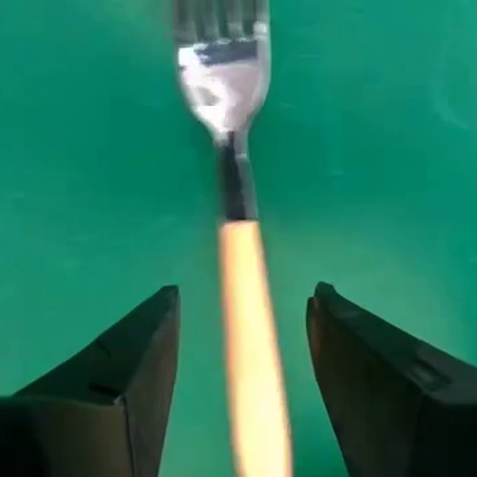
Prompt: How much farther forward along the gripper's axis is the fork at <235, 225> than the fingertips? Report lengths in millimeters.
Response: 39 millimetres

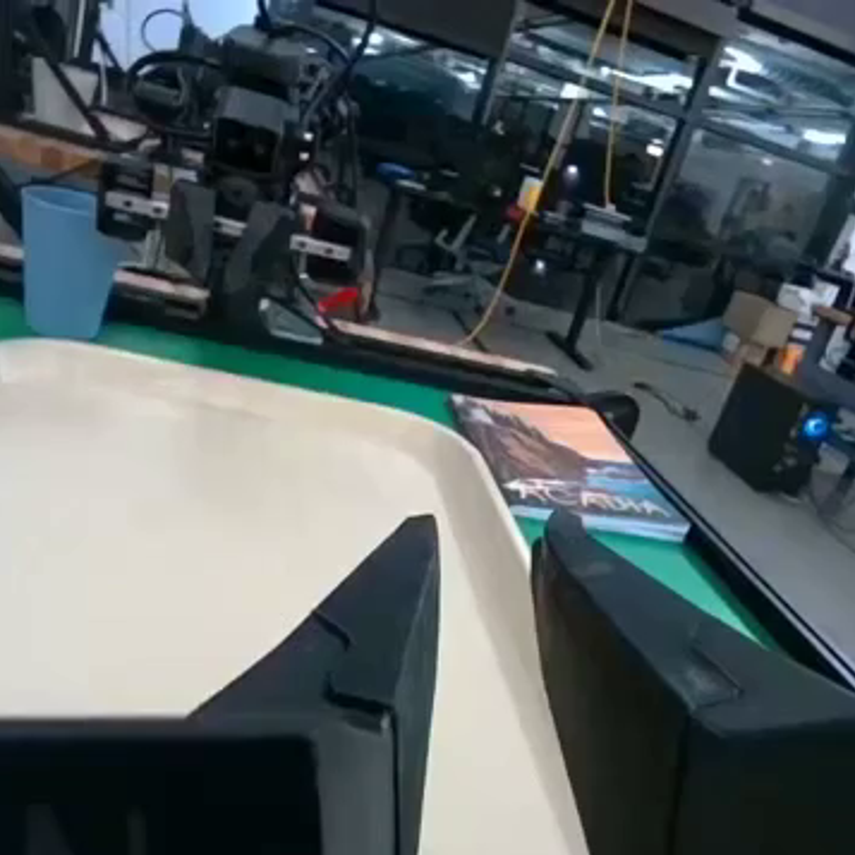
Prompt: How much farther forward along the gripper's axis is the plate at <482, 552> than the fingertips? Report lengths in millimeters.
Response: 312 millimetres

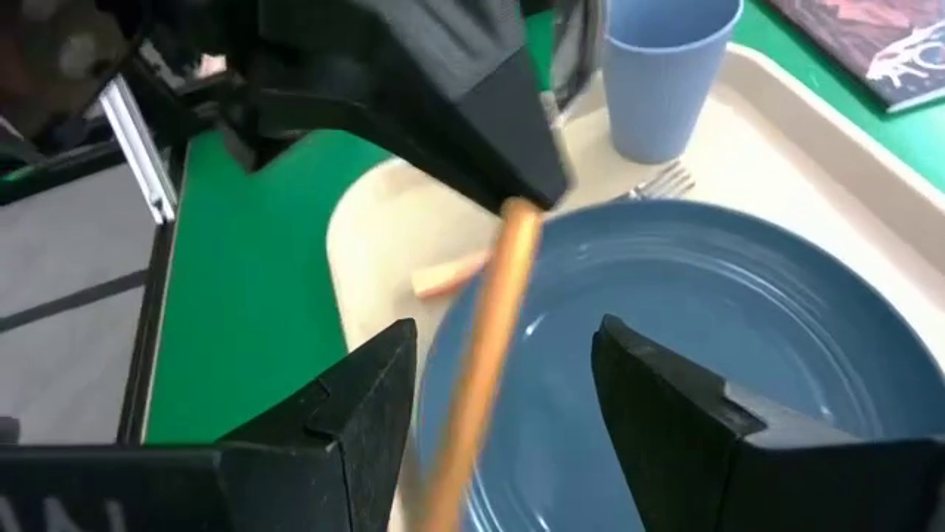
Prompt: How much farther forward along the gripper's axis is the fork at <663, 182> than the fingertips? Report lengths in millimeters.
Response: 242 millimetres

